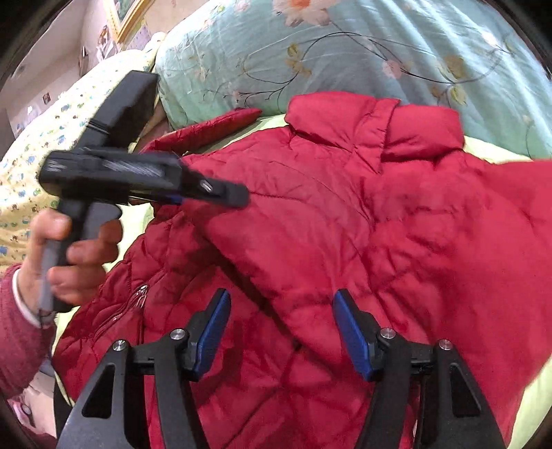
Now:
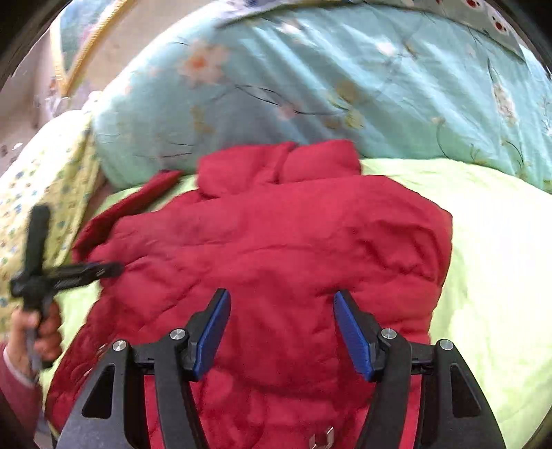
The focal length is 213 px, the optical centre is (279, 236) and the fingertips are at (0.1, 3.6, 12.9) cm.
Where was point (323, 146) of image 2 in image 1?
[435, 110]
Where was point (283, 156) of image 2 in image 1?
[393, 109]
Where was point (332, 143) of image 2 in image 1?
[443, 109]
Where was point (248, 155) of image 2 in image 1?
[354, 101]
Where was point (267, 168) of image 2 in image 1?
[375, 117]
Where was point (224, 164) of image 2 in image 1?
[325, 105]
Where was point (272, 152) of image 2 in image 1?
[379, 103]
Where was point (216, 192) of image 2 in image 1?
[315, 130]
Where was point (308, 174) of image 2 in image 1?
[419, 133]
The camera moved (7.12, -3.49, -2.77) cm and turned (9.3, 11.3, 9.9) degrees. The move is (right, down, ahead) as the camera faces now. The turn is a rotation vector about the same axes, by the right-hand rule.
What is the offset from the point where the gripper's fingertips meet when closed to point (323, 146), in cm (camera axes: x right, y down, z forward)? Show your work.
In image 1: (435, 110)
Lens distortion: too large to triangulate
Depth by eye ≈ 27.1 cm
Right of the camera ≈ 6.1 cm
Down from the camera ≈ -12.3 cm
From the fingertips = (right, down, depth) - fingertips = (6.1, -12.3, 27.1) - (0.1, 3.6, 12.9) = (6.0, -15.9, 14.2) cm
Between the fingers? no
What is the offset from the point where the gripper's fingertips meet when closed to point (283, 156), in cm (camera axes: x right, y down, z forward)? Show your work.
In image 1: (393, 109)
Lens distortion: too large to triangulate
Depth by eye ≈ 29.6 cm
Right of the camera ≈ 0.6 cm
Down from the camera ≈ -11.6 cm
From the fingertips = (right, down, depth) - fingertips = (0.6, -11.6, 29.6) - (0.1, 3.6, 12.9) = (0.5, -15.2, 16.7) cm
Between the fingers? no
